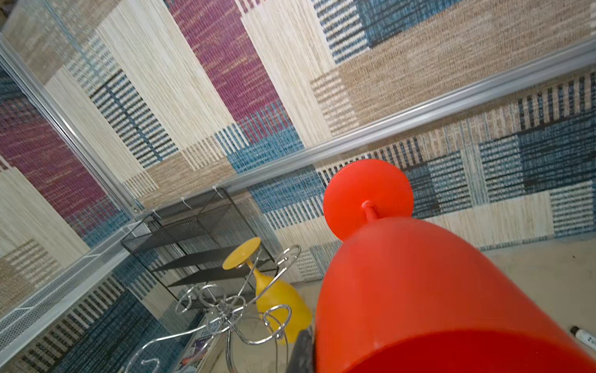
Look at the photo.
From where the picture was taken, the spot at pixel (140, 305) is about 85.3 cm away.
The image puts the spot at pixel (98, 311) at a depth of 76.0 cm.
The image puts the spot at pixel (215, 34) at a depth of 56.6 cm.
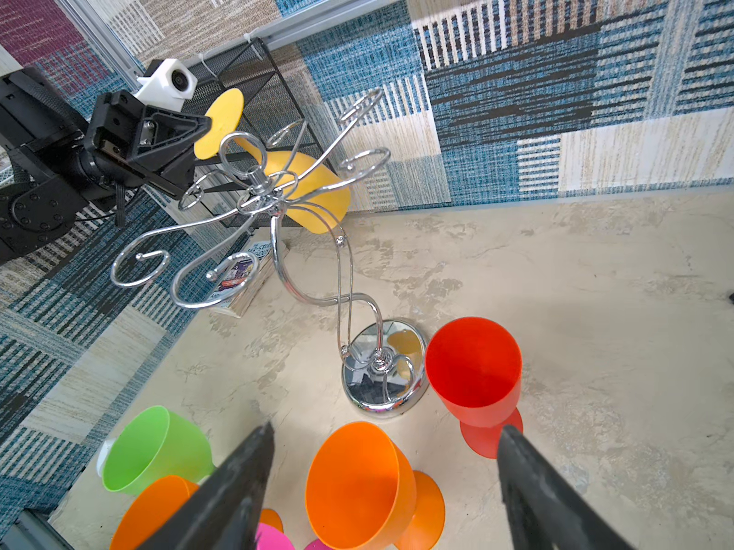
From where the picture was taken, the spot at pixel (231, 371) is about 62.3 cm away.
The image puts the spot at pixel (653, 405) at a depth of 32.7 cm.
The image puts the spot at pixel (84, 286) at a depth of 67.8 cm.
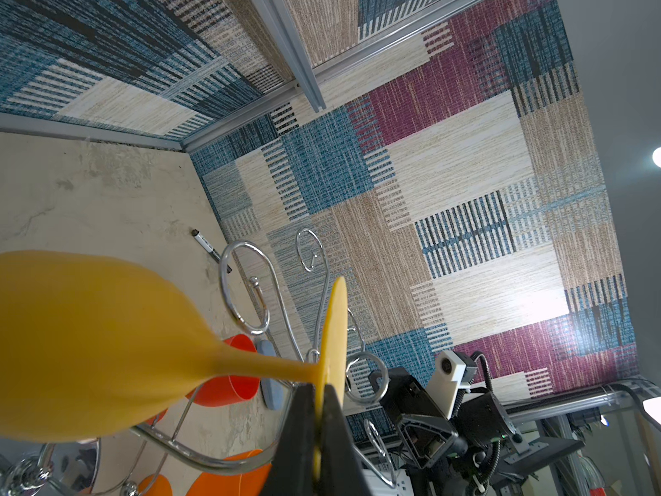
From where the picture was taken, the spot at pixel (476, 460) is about 48.3 cm away.
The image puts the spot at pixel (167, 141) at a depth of 68.0 cm.
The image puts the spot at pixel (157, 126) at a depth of 60.6 cm.
